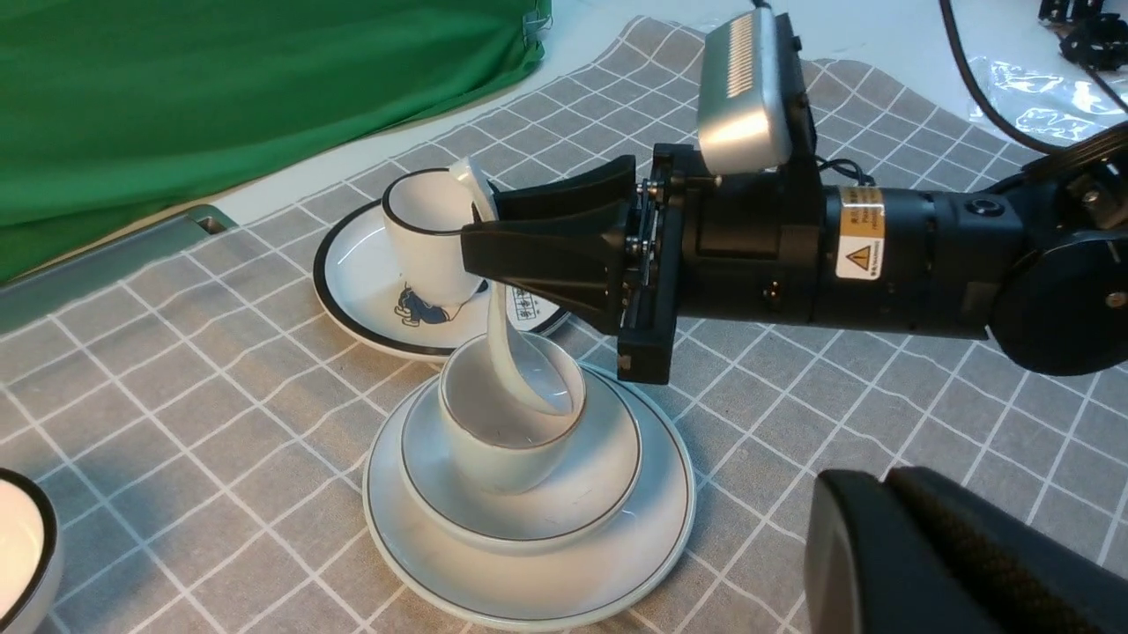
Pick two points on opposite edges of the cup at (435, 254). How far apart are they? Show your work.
Actual size: about 9.2 cm
Edges: (422, 171), (443, 305)
Size in pixels = sqrt((443 - 422)^2 + (305 - 171)^2) = 136 px
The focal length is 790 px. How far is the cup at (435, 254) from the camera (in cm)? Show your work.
Distance = focal length * actual size / size in pixels = 790 * 9.2 / 136 = 53.4 cm
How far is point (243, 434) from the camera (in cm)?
46.8
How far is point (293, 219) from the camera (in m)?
0.625
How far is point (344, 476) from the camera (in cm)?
45.0
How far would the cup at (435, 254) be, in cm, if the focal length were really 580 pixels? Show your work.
Distance = focal length * actual size / size in pixels = 580 * 9.2 / 136 = 39.2 cm
